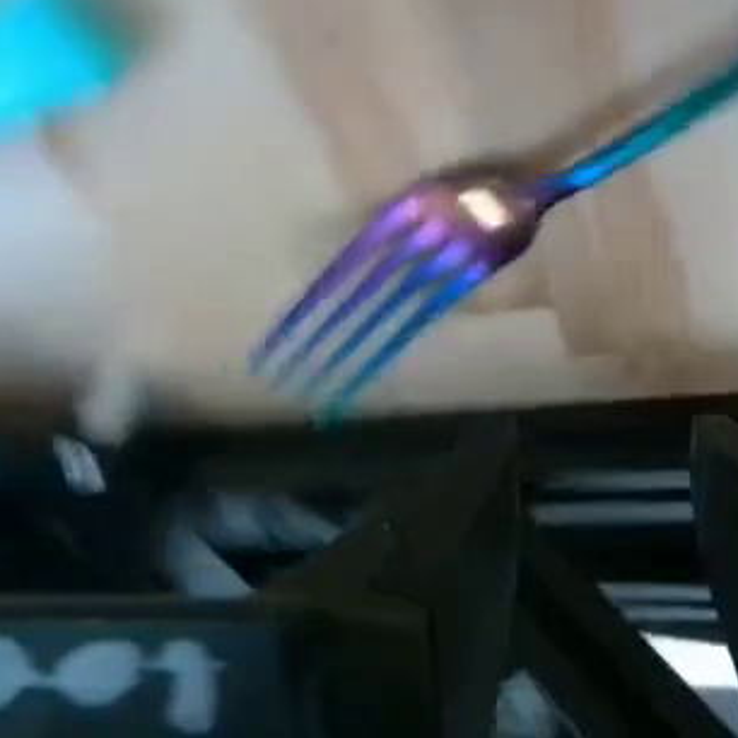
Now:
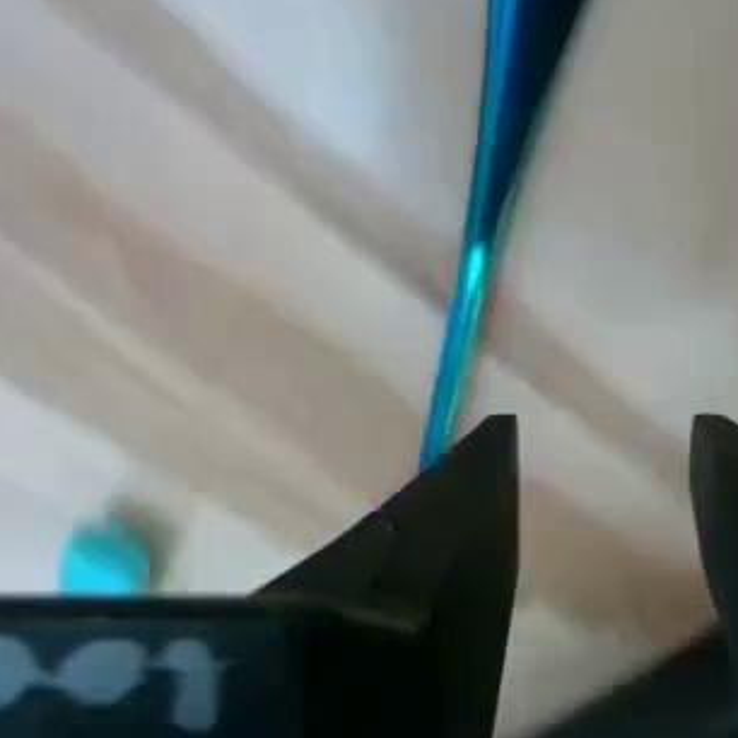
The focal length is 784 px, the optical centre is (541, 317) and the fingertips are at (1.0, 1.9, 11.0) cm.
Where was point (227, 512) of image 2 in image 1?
[242, 27]
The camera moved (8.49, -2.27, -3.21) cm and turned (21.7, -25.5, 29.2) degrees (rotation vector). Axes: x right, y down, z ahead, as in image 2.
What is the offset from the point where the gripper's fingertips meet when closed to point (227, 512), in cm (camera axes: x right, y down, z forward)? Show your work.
Same point in image 1: (242, 27)
Lens distortion: small
Without the rotation = (242, 27) rotated by (-21.7, 25.5, -29.2) degrees = (579, 416)
Parallax in x = 579 - 227 = 352 px
Pixels from centre = 579 - 541 = 38 px
Depth = (focal length * move right - pixels from centre * move ahead) / parallax = (784 * 8.49 - 38 * (-3.21)) / 352 = (6656.16 - (-121.98)) / 352 = 6778.14 / 352 = 19.3 cm
Right of the camera = (x - centre x) * depth / focal length = (227 - 541) * 19.3 / 784 = -7.7 cm
Down from the camera = (y - centre y) * depth / focal length = (512 - 317) * 19.3 / 784 = 4.8 cm
Offset = (right, down, depth) - fingertips = (-7.7, 4.8, 19.3) - (1.0, 1.9, 11.0) = (-8.7, 2.9, 8.3) cm
Is that point where the fingertips would close? no
